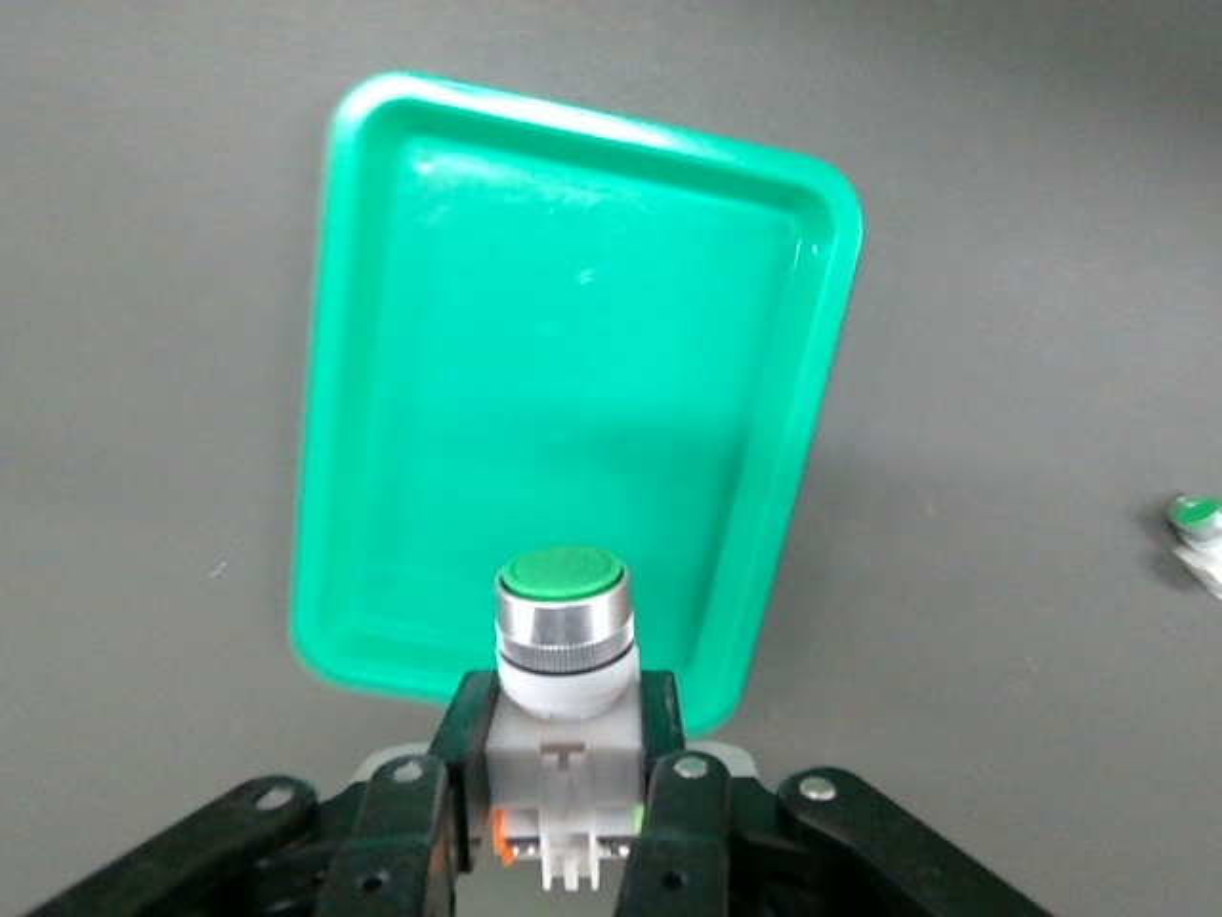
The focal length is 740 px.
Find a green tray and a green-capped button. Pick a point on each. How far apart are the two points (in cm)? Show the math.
Green tray: pixel (579, 310), depth ≈ 40.6 cm
Green-capped button: pixel (554, 574), depth ≈ 15.2 cm
Difference in the image plane ≈ 10.8 cm
Depth difference = 40.6 − 15.2 = 25.4 cm
Distance = √(difference in the image plane² + depth difference²) = √(10.8² + 25.4²) = 27.6 cm
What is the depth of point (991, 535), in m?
0.45
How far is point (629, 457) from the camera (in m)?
0.43
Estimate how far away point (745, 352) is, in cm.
41.4
